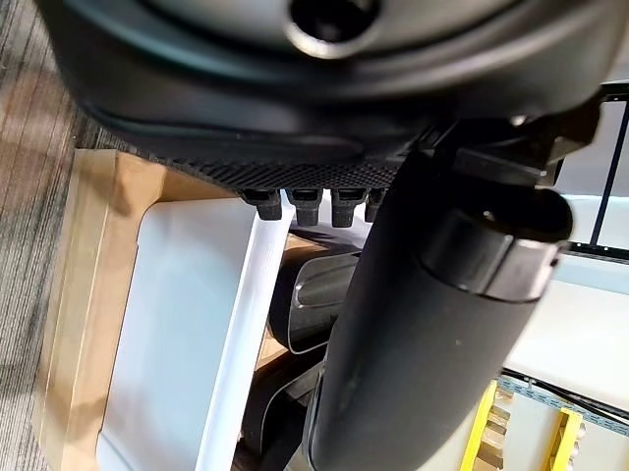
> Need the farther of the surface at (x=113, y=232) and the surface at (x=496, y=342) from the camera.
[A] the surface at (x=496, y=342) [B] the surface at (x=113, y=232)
B
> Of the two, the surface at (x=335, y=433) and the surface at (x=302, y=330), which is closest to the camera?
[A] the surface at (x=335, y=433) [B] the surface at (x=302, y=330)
A
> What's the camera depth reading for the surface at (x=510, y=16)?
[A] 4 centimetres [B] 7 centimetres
A
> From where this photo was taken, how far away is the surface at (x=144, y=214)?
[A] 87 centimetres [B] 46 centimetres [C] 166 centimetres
B
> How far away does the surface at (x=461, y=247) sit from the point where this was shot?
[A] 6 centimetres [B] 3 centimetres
A
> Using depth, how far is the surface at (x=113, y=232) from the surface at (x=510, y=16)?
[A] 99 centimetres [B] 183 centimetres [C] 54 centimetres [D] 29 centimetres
C
